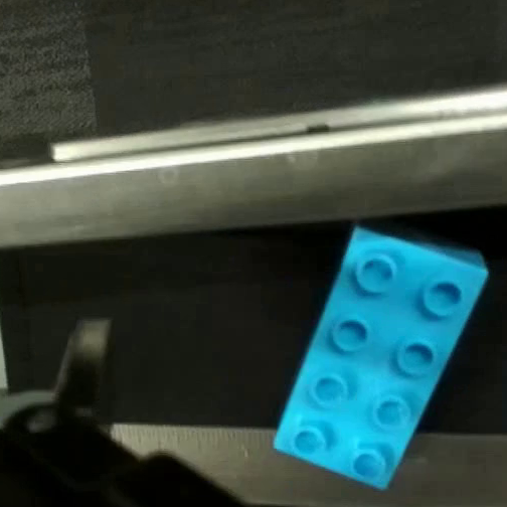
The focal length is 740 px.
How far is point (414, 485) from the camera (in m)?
0.23
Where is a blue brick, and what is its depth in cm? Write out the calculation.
Position in the image: (405, 288)
Edge pixels: (335, 471), (424, 244)
Apparent size = √((424 − 335)² + (471 − 244)²) = 244 px
Physical size ≈ 6.5 cm
Distance = focal length × physical size / apparent size = 740 × 6.5 / 244 = 19.7 cm
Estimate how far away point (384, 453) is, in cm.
19.5
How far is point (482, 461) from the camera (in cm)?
22.0
